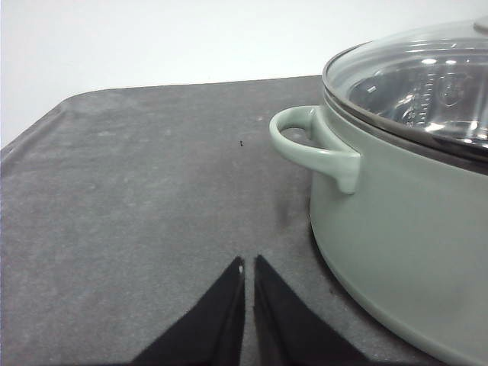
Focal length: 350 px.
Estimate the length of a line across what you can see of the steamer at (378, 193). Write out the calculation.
Physical span ~ 21.7 cm
Edges: (378, 40), (378, 321)
Span in the image = 321 - 40 = 281 px
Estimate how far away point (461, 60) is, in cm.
30.1
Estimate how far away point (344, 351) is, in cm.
7.1
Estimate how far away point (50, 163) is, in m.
0.467
